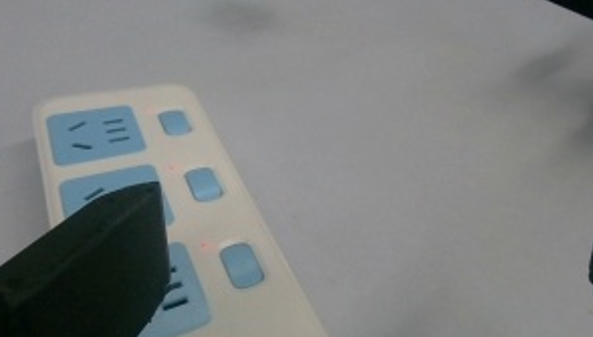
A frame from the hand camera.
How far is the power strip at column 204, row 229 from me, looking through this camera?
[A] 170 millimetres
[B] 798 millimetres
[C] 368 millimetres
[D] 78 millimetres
[A]
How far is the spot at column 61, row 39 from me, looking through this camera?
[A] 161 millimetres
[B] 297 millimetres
[B]
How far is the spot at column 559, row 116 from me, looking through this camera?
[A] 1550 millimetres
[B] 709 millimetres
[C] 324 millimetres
[C]
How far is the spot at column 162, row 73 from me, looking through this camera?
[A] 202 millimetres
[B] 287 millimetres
[B]
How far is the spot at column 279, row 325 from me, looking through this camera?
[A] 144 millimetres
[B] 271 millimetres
[A]
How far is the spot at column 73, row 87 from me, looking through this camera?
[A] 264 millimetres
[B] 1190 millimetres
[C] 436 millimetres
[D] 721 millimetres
[A]
